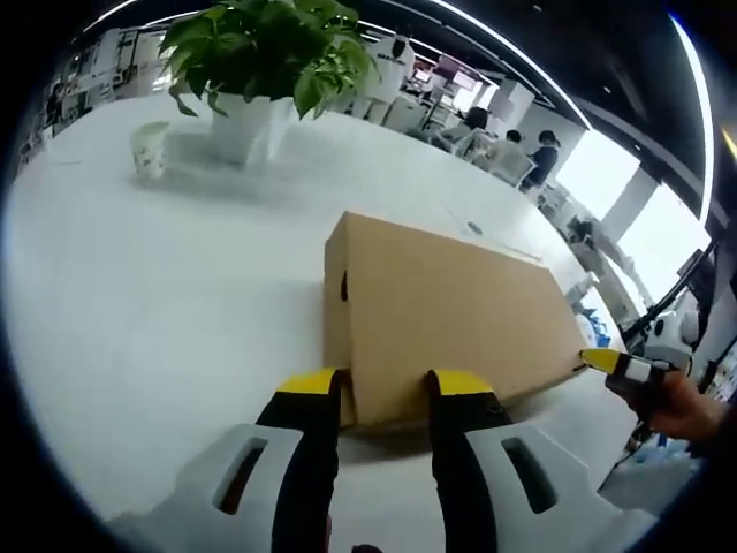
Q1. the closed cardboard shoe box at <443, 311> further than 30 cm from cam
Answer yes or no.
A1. No

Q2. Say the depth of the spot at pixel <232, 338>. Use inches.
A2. 6.9

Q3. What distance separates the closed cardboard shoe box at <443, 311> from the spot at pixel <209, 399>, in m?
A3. 0.186

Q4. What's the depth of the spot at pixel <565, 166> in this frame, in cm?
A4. 398.0

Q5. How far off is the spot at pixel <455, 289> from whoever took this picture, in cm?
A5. 16.4

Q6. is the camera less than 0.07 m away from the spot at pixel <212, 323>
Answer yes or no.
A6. No

